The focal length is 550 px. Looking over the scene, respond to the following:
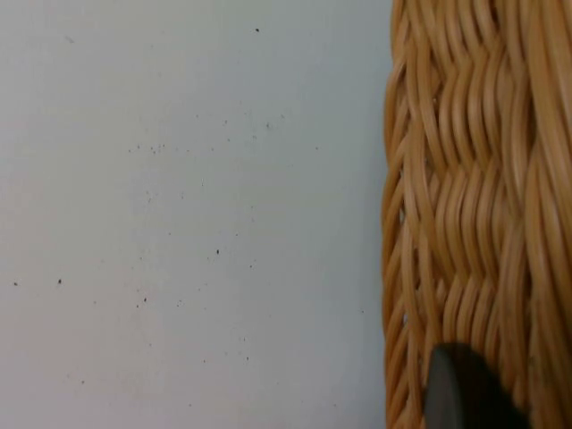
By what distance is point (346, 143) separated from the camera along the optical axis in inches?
11.09

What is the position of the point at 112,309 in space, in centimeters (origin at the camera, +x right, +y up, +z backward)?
(-6.8, -3.3, -21.1)

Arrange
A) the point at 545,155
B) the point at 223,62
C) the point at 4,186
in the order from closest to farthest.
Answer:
the point at 545,155 → the point at 4,186 → the point at 223,62

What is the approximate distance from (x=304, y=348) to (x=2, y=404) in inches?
5.04

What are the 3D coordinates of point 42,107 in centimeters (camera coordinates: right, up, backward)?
(-8.8, 4.2, -19.8)

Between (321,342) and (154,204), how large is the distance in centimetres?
10.7

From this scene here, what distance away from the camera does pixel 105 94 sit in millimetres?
212

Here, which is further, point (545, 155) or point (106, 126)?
point (106, 126)

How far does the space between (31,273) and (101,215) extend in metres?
0.032

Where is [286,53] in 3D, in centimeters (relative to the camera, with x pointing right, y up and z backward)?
(-0.1, 8.1, -26.0)

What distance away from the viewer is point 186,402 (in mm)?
226

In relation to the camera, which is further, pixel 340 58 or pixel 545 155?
pixel 340 58

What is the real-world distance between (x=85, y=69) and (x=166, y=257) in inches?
3.09

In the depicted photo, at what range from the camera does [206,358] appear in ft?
0.756

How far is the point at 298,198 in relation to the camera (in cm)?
26.3

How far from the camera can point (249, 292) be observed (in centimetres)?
24.5

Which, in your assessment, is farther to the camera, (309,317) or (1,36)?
(309,317)

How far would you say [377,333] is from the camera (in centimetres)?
29.0

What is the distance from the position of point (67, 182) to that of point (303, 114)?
0.377 ft

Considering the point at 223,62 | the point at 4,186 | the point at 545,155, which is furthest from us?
the point at 223,62

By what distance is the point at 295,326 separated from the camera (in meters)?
0.259

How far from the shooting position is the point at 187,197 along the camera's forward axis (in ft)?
0.750
